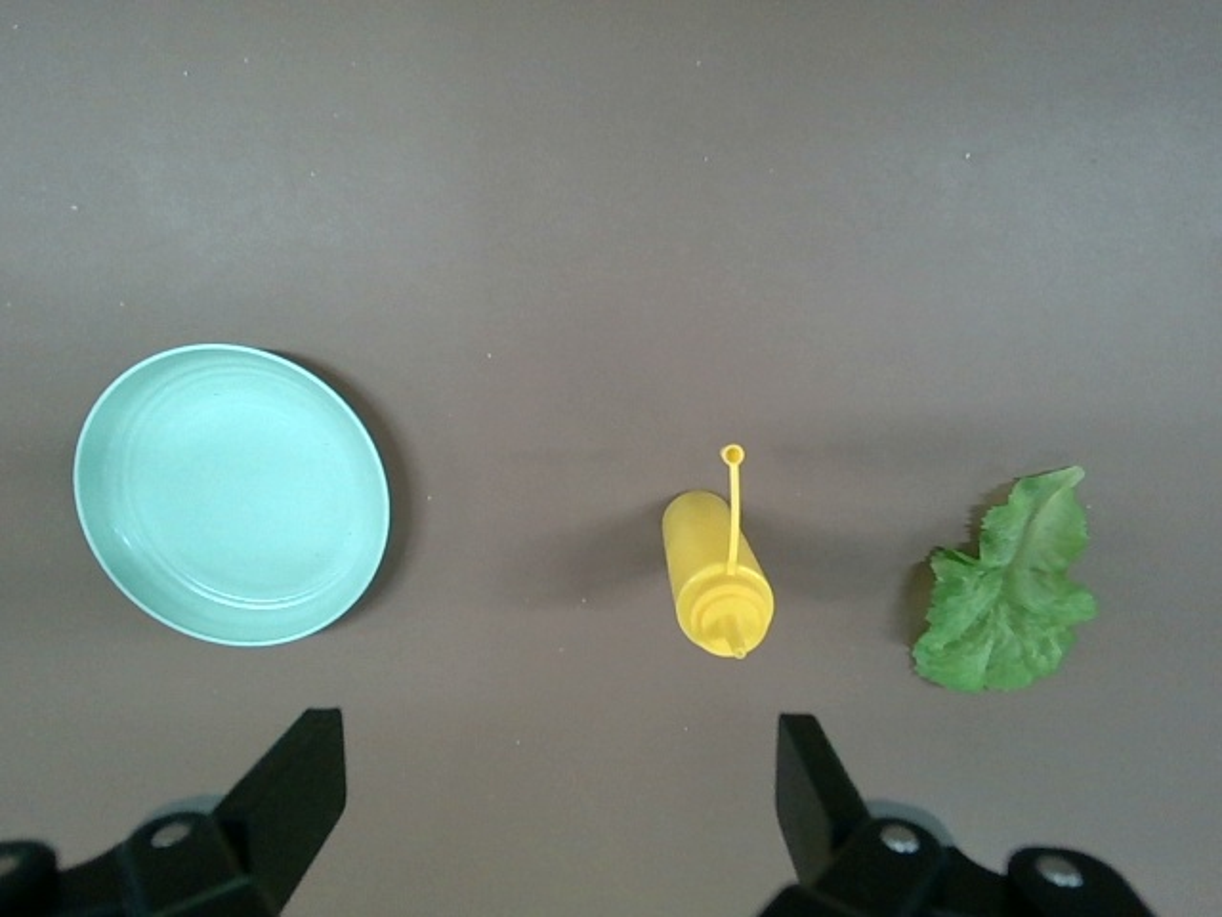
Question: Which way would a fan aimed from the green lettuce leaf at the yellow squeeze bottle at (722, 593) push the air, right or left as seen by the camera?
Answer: left

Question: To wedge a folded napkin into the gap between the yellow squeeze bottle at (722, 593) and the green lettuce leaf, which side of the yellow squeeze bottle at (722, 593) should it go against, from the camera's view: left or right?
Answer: right

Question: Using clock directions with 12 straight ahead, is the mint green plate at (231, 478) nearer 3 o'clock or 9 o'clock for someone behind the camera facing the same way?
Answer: 9 o'clock

